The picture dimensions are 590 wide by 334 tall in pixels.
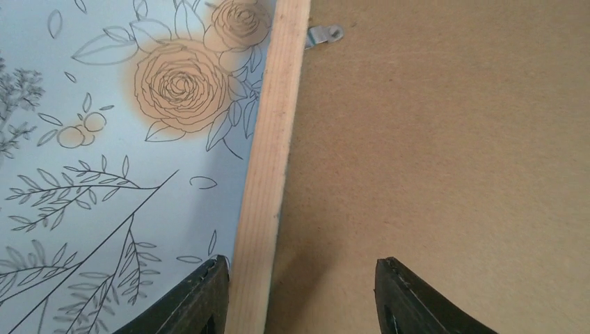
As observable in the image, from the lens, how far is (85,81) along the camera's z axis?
0.404ft

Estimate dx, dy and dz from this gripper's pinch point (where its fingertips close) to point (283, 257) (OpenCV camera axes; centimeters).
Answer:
(-0.7, 0.2, 2.6)

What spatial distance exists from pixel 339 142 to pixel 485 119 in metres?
0.07

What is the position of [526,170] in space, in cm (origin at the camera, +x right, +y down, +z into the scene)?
(10.9, 0.2, 14.1)

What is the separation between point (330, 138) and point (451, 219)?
65 mm

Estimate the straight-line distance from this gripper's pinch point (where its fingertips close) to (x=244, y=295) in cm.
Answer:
2.4

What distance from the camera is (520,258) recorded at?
0.13m

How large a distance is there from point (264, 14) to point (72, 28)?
8.3 centimetres

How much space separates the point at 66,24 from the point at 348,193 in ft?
0.46

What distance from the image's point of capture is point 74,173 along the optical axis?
0.12 m

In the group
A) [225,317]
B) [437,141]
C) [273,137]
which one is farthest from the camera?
[437,141]

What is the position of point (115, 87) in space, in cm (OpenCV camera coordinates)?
(-7.5, -3.3, 12.5)

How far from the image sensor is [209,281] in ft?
0.25

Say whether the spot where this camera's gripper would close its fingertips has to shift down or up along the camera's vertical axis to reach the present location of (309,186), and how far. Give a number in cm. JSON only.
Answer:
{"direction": "up", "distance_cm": 2.6}

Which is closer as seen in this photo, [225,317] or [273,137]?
[225,317]

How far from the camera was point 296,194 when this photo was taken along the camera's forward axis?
127mm

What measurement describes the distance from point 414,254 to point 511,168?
64mm

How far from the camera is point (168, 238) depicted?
4.65 inches

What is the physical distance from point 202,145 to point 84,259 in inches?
2.41

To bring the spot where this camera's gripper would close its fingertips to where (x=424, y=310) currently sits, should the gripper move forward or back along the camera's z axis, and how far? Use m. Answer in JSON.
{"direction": "back", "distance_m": 0.035}

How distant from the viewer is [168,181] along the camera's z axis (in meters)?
0.12

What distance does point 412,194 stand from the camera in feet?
0.43

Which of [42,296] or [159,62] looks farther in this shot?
[159,62]

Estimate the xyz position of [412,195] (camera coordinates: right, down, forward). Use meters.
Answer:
(0.051, 0.013, 0.132)

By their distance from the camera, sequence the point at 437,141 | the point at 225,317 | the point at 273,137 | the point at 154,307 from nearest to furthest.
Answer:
1. the point at 154,307
2. the point at 225,317
3. the point at 273,137
4. the point at 437,141

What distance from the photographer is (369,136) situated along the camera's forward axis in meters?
0.14
